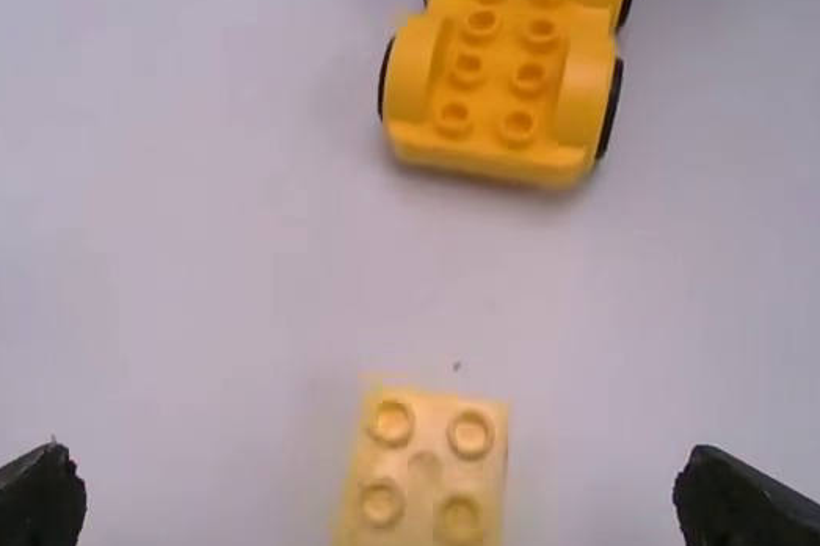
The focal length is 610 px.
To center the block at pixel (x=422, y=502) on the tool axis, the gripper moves 10 mm to the right and 24 mm down.
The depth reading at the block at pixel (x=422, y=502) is 121 mm.
